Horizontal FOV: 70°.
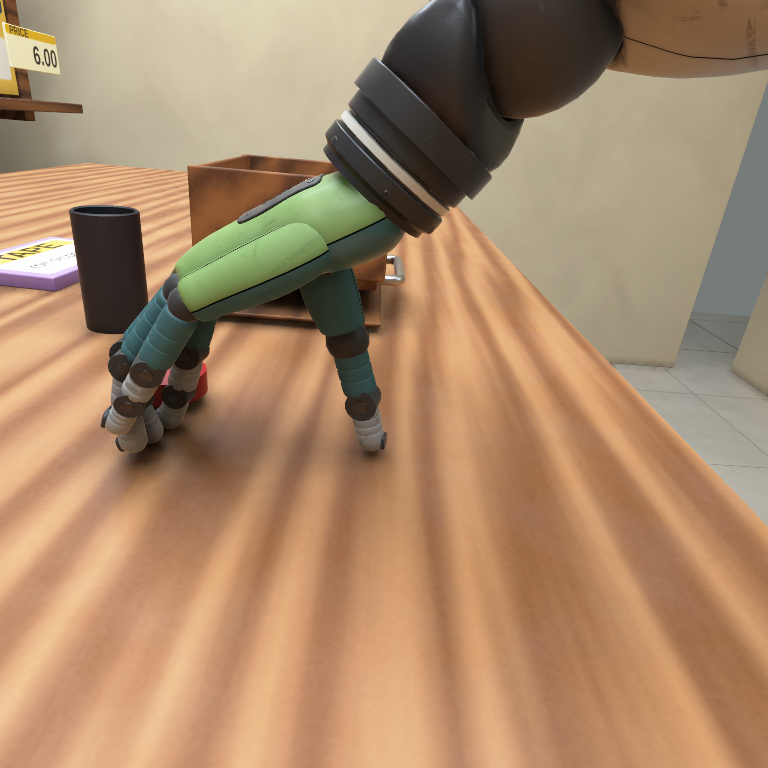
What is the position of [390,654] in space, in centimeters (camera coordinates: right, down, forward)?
(0.2, 9.4, 19.0)

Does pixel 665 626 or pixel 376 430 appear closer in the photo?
pixel 665 626

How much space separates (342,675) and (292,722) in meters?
0.022

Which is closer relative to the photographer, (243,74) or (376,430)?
(376,430)

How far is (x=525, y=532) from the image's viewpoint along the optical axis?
25.6cm

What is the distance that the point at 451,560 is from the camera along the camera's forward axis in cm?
23.5

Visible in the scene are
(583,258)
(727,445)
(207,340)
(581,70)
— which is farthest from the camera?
(583,258)

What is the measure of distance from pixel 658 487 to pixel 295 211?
0.237 metres

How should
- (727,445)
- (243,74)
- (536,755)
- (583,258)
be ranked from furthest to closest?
(583,258)
(243,74)
(727,445)
(536,755)

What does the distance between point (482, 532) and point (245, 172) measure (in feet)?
1.074

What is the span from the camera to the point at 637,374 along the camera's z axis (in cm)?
262.6

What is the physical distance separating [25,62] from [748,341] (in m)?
2.998

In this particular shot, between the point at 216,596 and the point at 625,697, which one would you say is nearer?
the point at 625,697

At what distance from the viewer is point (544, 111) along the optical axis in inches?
8.32

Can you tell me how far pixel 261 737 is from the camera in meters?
0.161

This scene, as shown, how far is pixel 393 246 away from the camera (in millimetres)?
231

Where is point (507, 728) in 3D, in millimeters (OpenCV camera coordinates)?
(38, 106, 170)

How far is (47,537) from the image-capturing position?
8.95 inches

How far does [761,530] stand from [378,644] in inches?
8.07

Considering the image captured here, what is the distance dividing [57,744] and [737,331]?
4015mm

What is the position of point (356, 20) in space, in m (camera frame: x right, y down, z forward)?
(-0.106, -1.399, 2.118)

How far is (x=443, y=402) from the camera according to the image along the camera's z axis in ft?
1.220

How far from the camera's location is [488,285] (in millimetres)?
675
